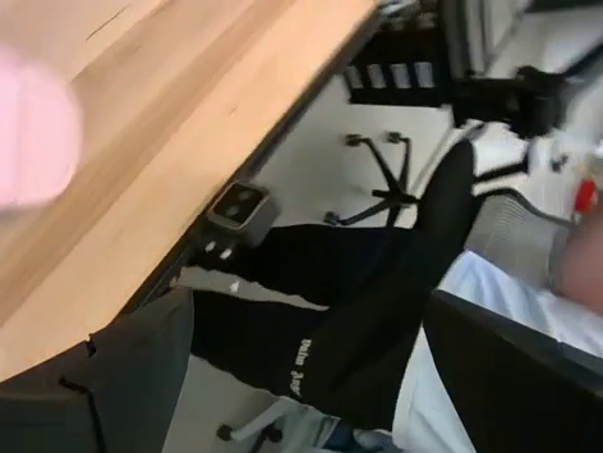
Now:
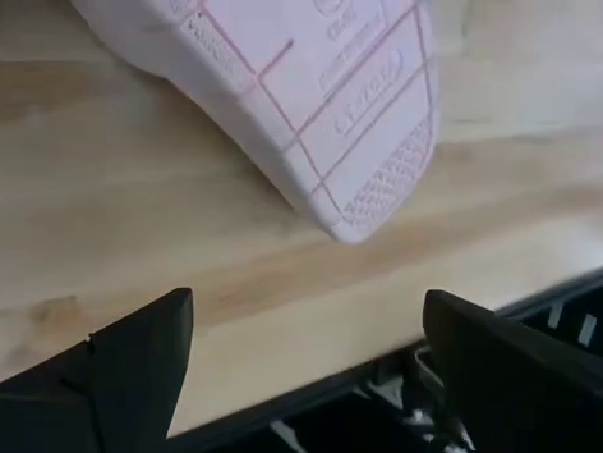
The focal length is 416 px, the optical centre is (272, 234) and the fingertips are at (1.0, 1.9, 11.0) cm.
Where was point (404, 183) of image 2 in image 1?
[61, 128]
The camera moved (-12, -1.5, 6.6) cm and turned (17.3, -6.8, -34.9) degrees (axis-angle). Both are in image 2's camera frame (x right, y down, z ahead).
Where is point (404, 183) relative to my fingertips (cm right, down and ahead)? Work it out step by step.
In image 1: (61, 128)
Lens distortion: small
Without the rotation = (61, 128) rotated by (-17.3, 6.8, 34.9) degrees = (180, 174)
Shift in x = 180 − 404 = -224 px
Pixels from centre = 180 − 272 = -92 px
Depth = (focal length × move right − pixels from centre × move ahead) ÷ shift = (416 × (-12) − (-92) × 6.6) ÷ (-224) = (-4992 − (-607.2)) ÷ (-224) = -4384.8 ÷ (-224) = 19.6 cm
Right of the camera = (x − centre x) × depth ÷ focal length = (404 − 272) × 19.6 ÷ 416 = 6.2 cm
Down from the camera = (y − centre y) × depth ÷ focal length = (183 − 234) × 19.6 ÷ 416 = -2.4 cm
Offset = (right, down, depth) − fingertips = (6.2, -2.4, 19.6) − (1.0, 1.9, 11.0) = (5.2, -4.3, 8.6) cm
Between the fingers? no
